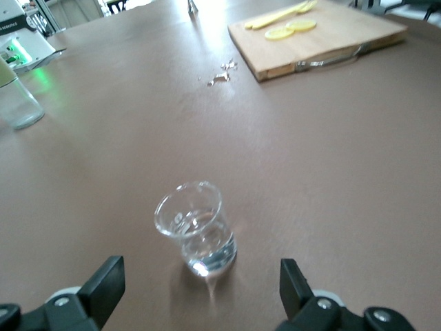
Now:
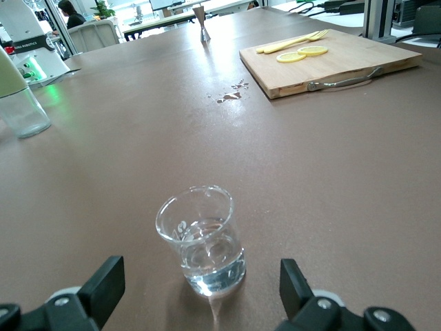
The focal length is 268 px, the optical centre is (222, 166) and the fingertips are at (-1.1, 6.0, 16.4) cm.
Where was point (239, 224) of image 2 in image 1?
[230, 211]
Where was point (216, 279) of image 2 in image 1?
[211, 261]
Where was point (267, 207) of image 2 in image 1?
[254, 193]
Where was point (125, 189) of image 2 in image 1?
[124, 179]
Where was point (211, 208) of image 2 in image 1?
[203, 201]
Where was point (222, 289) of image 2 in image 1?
[216, 269]
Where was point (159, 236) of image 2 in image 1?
[159, 232]
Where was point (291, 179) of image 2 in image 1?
[277, 165]
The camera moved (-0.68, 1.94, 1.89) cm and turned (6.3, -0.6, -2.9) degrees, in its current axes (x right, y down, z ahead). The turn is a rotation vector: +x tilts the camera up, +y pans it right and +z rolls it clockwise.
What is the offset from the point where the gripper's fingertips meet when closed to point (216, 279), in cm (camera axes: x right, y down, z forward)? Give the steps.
Match in image 1: (211, 261)
Lens distortion: small
Without the rotation = (211, 261) rotated by (-6.3, 0.6, 2.9) degrees = (208, 295)
Disparity in y = 295 - 279 = 16 px
Pixels from centre = 295 - 166 = 129 px
Depth = (focal length * move down - pixels from centre * move ahead) / disparity = (268 * 1.94 - 129 * 1.89) / 16 = (519.92 - 243.81) / 16 = 276.11 / 16 = 17.3 cm
Right of the camera = (x - centre x) * depth / focal length = (216 - 222) * 17.3 / 268 = -0.4 cm
Down from the camera = (y - centre y) * depth / focal length = (279 - 166) * 17.3 / 268 = 7.3 cm
From the fingertips = (right, down, depth) - fingertips = (-0.4, 7.3, 17.3) - (-1.1, 6.0, 16.4) = (0.7, 1.3, 0.9) cm
Between the fingers? maybe
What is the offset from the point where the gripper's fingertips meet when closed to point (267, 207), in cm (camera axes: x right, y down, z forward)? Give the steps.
Match in image 1: (254, 193)
Lens distortion: small
Without the rotation = (254, 193) rotated by (-6.3, 0.6, 2.9) degrees = (255, 225)
Disparity in y = 225 - 207 = 18 px
Pixels from centre = 225 - 166 = 59 px
Depth = (focal length * move down - pixels from centre * move ahead) / disparity = (268 * 1.94 - 59 * 1.89) / 18 = (519.92 - 111.51) / 18 = 408.41 / 18 = 22.7 cm
Right of the camera = (x - centre x) * depth / focal length = (267 - 222) * 22.7 / 268 = 3.8 cm
Down from the camera = (y - centre y) * depth / focal length = (207 - 166) * 22.7 / 268 = 3.5 cm
From the fingertips = (right, down, depth) - fingertips = (3.8, 3.5, 22.7) - (-1.1, 6.0, 16.4) = (4.9, -2.5, 6.3) cm
Between the fingers? no
